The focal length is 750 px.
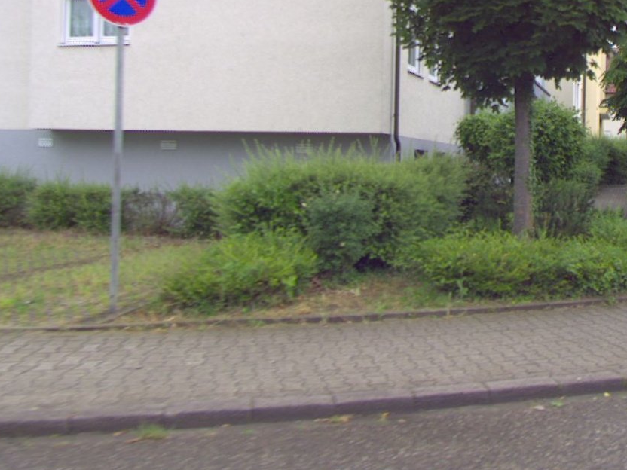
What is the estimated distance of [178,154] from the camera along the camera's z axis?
1369cm

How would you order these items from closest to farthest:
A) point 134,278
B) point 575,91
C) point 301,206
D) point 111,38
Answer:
point 301,206 < point 134,278 < point 111,38 < point 575,91

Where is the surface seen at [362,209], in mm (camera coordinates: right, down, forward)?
(507, -245, 7604)

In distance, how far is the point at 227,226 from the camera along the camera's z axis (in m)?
8.60

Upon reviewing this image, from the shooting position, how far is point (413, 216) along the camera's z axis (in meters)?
8.33

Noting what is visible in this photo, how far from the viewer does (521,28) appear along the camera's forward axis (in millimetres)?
7818

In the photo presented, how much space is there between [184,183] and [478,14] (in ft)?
23.9

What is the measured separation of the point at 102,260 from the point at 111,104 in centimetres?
425

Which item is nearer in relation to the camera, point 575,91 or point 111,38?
point 111,38

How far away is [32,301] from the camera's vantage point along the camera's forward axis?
307 inches

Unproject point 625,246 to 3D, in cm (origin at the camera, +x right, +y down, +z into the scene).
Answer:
(350, 15, 805)

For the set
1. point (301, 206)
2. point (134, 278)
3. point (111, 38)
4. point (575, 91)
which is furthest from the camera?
point (575, 91)

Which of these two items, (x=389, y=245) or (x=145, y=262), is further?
(x=145, y=262)

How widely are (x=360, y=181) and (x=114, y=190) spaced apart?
6.13 m

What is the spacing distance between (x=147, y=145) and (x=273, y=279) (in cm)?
777

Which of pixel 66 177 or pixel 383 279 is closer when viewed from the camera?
pixel 383 279

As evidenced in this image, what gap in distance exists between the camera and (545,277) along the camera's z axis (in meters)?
7.20

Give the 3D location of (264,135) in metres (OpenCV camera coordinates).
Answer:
(-0.80, -1.65, 12.95)

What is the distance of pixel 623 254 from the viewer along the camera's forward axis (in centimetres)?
772

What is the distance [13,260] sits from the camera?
1044 centimetres

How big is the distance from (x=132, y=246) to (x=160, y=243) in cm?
61

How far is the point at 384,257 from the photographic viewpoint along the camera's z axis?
26.8 ft

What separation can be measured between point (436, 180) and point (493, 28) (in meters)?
1.94
